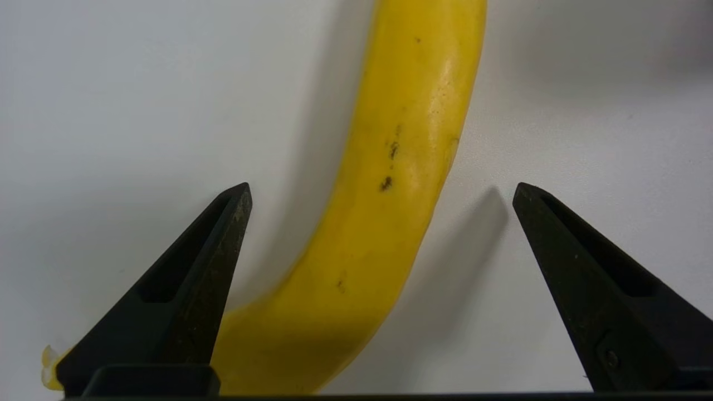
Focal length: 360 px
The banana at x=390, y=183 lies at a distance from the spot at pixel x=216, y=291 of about 5.4 cm.
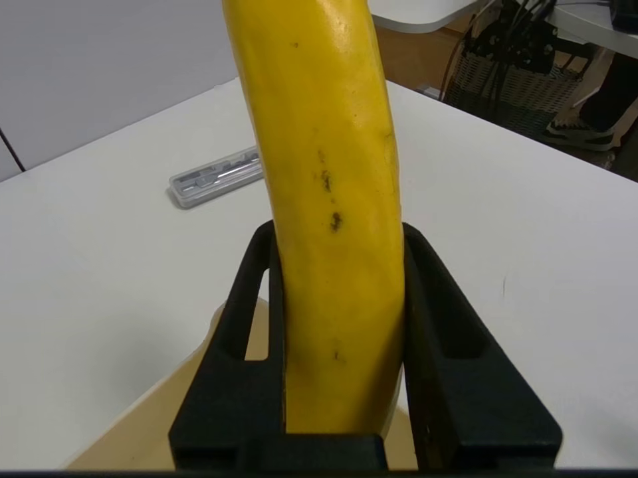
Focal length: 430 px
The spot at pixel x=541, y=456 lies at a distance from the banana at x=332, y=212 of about 5.6 cm.
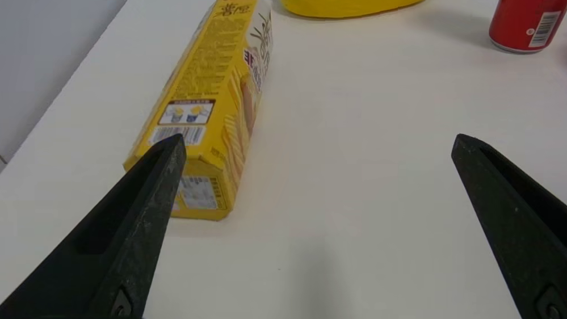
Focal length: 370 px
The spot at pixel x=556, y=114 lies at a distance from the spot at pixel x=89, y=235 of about 33.5 cm.
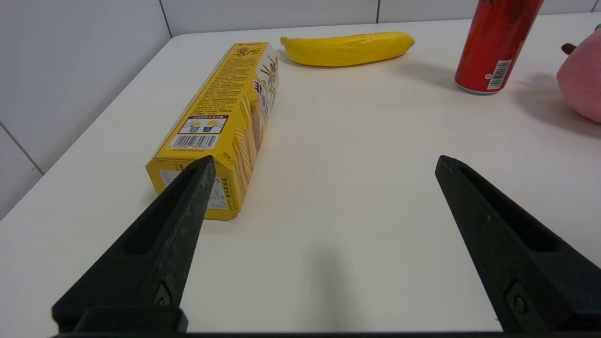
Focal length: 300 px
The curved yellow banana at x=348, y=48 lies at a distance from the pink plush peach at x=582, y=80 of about 25.2 cm.
